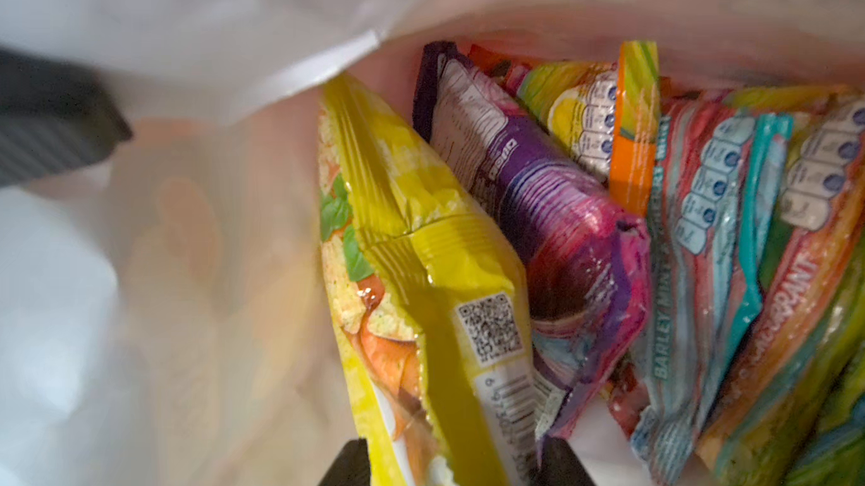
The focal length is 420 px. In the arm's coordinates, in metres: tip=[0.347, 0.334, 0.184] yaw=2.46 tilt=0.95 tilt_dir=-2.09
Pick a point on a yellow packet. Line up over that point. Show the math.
Yellow packet: pixel (439, 303)
Going straight down, the gripper lands at: (447, 464)
Offset right in the picture ≈ 0.002 m
Offset up in the picture ≈ 0.029 m
Picture right, in the arm's axes = (cos(yaw), sin(yaw)) = (cos(2.46), sin(2.46)) = (-0.777, 0.630)
Picture up, in the arm's axes = (-sin(yaw), cos(yaw)) = (-0.630, -0.777)
Move = offset right × picture right + offset up × picture up = 0.002 × (-0.777, 0.630) + 0.029 × (-0.630, -0.777) = (-0.020, -0.021) m
New position = tip + move = (0.347, 0.334) + (-0.020, -0.021) = (0.327, 0.313) m
Distance to move = √((-0.020)² + (-0.021)²) = 0.029 m
Lined up to begin with (within 0.02 m)? 0.029 ≥ 0.02, so no
